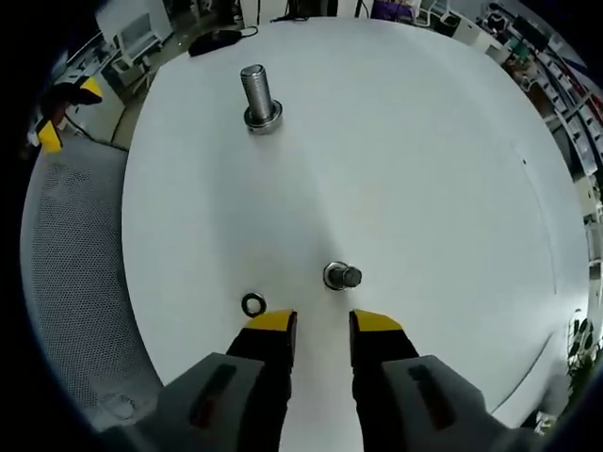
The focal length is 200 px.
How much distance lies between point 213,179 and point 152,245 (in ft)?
0.294

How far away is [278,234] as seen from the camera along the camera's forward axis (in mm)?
148

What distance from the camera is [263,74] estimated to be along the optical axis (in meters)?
0.113

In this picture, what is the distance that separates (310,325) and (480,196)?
21.8 cm

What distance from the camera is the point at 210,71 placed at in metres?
0.204

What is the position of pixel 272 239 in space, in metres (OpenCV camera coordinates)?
(-0.032, 0.011, 0.147)

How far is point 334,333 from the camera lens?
0.131 meters

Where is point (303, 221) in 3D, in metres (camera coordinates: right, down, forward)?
(-0.009, -0.002, 0.151)

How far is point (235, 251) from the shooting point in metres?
0.144

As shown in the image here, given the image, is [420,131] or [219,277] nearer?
[219,277]

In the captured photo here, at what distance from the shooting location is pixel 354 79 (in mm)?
197

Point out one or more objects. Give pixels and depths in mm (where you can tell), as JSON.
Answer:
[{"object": "washer", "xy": [252, 304], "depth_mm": 134}, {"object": "small stud", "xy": [343, 276]}, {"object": "white table", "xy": [424, 160], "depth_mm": 170}, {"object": "larger threaded bolt", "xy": [256, 97], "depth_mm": 132}]

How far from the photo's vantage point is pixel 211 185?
156 millimetres

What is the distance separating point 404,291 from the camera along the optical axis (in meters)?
0.140

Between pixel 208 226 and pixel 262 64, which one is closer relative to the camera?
pixel 208 226

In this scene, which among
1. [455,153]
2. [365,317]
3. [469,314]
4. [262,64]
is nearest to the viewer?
[365,317]

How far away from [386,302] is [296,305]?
0.068 m

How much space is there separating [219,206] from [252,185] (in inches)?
1.35
